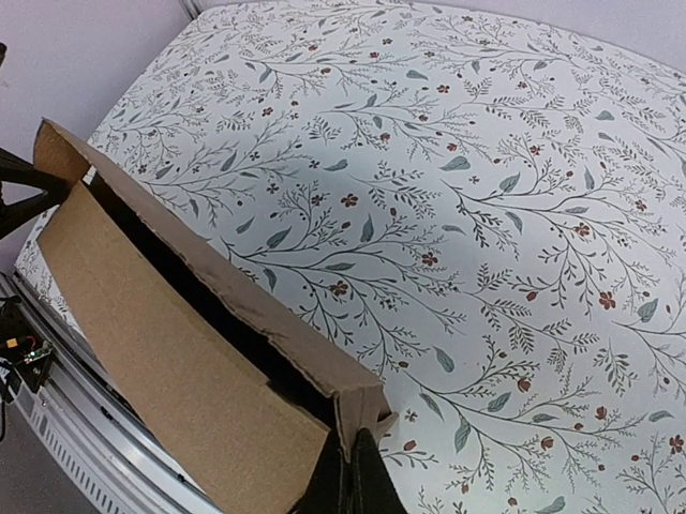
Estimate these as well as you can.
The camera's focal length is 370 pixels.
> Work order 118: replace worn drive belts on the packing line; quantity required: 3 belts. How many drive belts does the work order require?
3 belts
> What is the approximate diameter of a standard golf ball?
A standard golf ball is approximately 4.3 centimetres in diameter.
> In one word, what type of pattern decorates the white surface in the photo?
Floral
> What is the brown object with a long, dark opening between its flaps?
A cardboard box
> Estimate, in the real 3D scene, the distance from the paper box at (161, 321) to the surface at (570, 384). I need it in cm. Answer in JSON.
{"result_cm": 31.0}
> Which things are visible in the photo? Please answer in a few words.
Cardboard box, patterned surface, black gripper, metal rail
